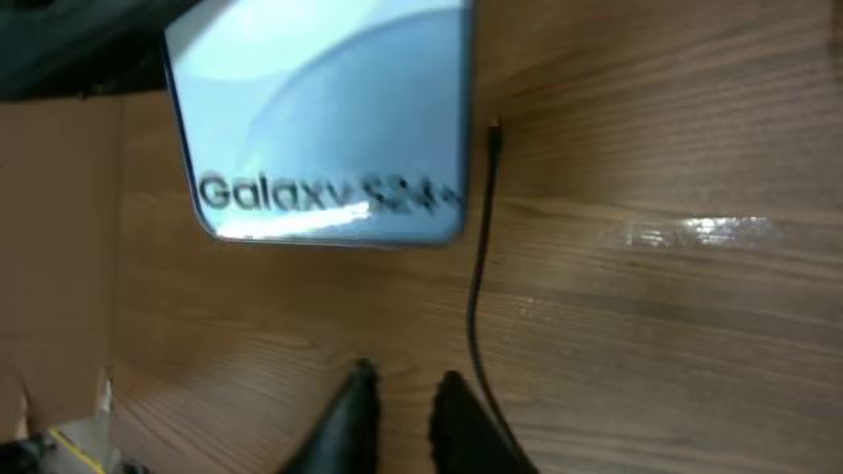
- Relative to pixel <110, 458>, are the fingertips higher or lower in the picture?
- higher
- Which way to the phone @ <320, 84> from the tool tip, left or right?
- left
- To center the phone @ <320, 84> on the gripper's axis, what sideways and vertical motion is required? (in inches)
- left: 1.0 in, up: 2.4 in
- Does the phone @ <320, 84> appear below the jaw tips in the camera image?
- no
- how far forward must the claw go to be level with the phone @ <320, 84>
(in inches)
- 1.6 in
